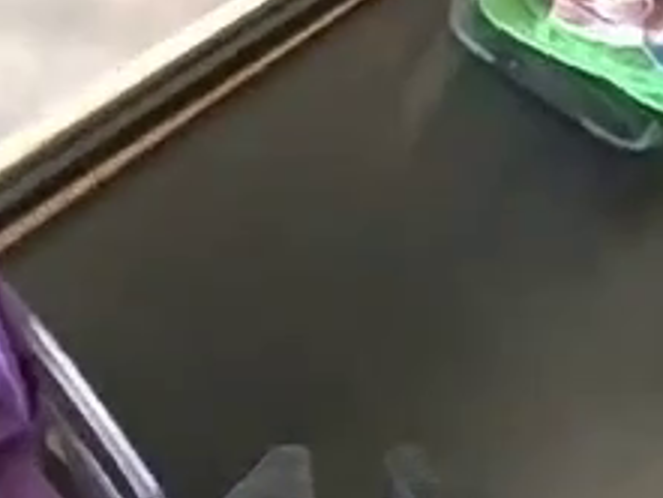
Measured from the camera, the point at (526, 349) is 0.47 metres away.
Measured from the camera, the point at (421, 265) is 0.49 metres away.
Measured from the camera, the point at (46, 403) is 0.32 metres away.
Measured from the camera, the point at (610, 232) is 0.52 metres away.
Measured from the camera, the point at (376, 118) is 0.54 metres away.
